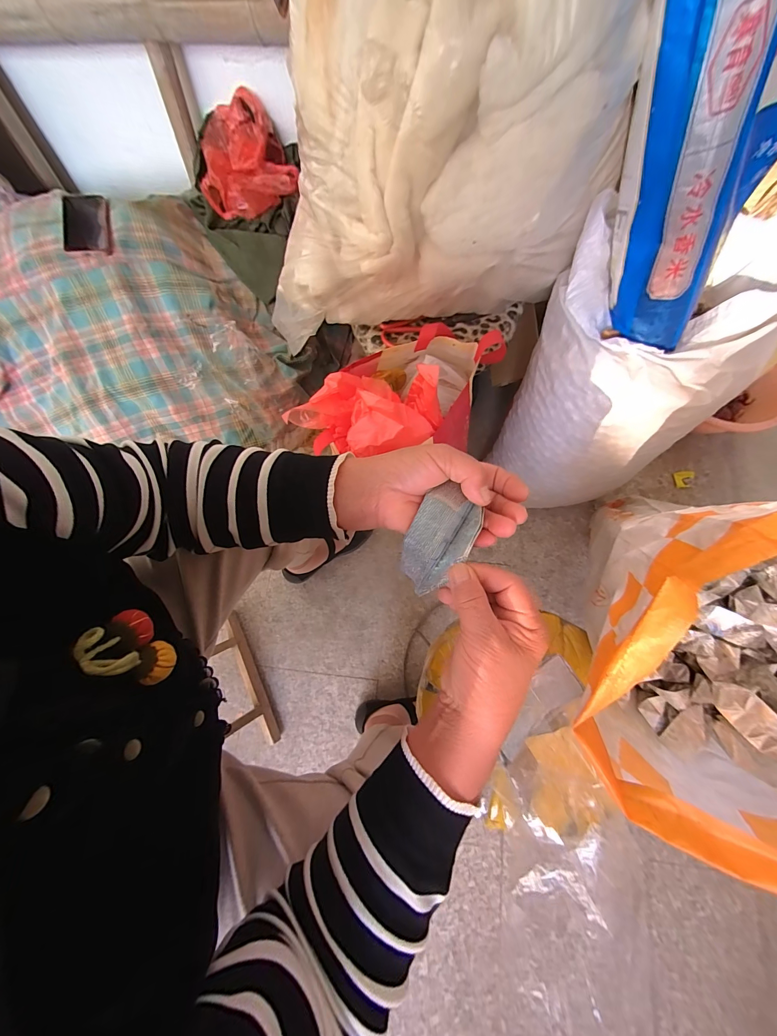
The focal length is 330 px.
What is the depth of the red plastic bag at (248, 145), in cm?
68.6
